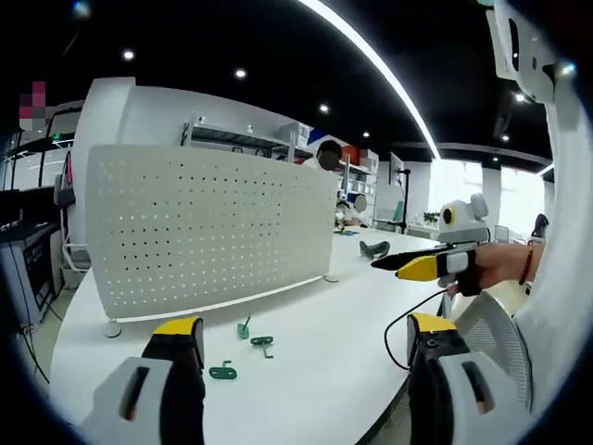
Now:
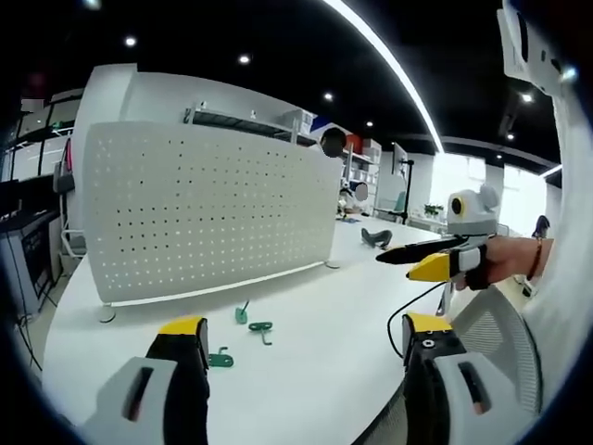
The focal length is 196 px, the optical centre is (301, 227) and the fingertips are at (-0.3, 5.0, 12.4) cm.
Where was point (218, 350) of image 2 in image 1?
[222, 363]
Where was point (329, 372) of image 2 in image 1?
[328, 382]
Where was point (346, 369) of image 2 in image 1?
[345, 379]
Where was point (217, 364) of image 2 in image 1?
[221, 377]
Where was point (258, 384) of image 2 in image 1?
[261, 395]
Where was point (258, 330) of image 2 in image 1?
[259, 344]
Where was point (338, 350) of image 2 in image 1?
[337, 362]
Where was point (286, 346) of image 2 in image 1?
[287, 359]
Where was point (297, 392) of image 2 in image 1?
[298, 402]
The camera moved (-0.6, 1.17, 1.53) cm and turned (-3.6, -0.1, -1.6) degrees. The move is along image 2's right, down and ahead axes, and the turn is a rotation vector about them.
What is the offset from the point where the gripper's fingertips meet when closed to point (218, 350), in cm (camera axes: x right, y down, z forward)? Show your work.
In image 1: (222, 363)
Lens distortion: too large to triangulate
Depth ≈ 25.4 cm
Right of the camera ≈ -13.5 cm
Down from the camera ≈ 20.1 cm
Offset = (right, down, depth) − fingertips = (-13.5, 20.1, 25.4) − (-0.3, 5.0, 12.4) = (-13.2, 15.1, 13.0) cm
Would closing now pinch that exact spot? no
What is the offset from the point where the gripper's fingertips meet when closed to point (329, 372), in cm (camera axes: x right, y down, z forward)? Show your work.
In image 1: (328, 382)
Lens distortion: too large to triangulate
Depth ≈ 24.1 cm
Right of the camera ≈ 4.3 cm
Down from the camera ≈ 22.4 cm
Offset = (right, down, depth) − fingertips = (4.3, 22.4, 24.1) − (-0.3, 5.0, 12.4) = (4.6, 17.4, 11.7) cm
Would closing now pinch that exact spot? no
